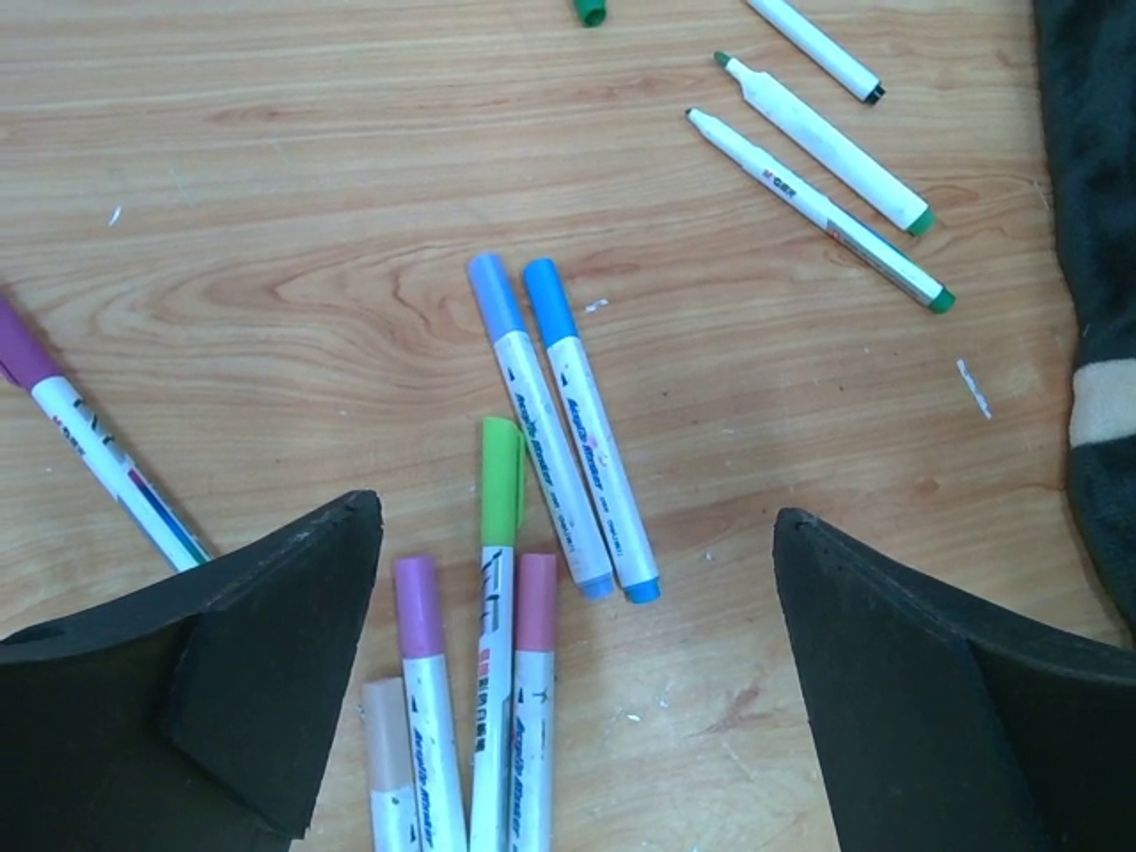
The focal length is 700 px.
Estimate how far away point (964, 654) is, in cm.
7.5
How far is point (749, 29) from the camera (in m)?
0.294
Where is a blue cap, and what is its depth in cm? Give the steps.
Pixel: (490, 283)
Edges: (481, 256), (507, 332)
Span in pixels = √((507 - 481)² + (332 - 256)²) = 80 px
True span ≈ 2.8 cm
Depth = focal length · true span / span in pixels = 700 · 2.8 / 80 = 24.5 cm
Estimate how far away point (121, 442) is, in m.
0.215
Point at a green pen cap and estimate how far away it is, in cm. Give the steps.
Pixel: (503, 442)
Edges: (503, 419), (503, 545)
Span in pixels = 545 - 419 = 126 px
True span ≈ 4.1 cm
Depth = focal length · true span / span in pixels = 700 · 4.1 / 126 = 22.8 cm
